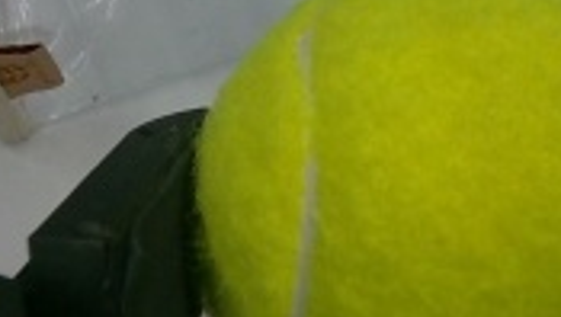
(1) What's the spatial distance between the surface at (139, 161) and the surface at (504, 8) in cm? A rough figure will do.
Solution: Just about 4 centimeters.
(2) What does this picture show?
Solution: It shows a close-up of a fuzzy yellow-green tennis ball next to a dark gripper finger.
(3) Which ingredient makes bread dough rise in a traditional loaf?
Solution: Yeast
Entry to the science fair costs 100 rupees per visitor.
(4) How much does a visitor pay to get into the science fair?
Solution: Each visitor pays 100 rupees.
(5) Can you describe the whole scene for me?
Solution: A bright yellow-green tennis ball with a pale seam fills much of the right side, with a dark, angular gripper part pressed up beside it. Behind them is a pale surface, and in the upper left there is some clear, crinkly plastic with a small brown patch.
(6) I want to know how far the surface at (235, 196) is from the camera. I need it in cm. A rough figure will do.
Solution: Somewhere near 7 centimeters.
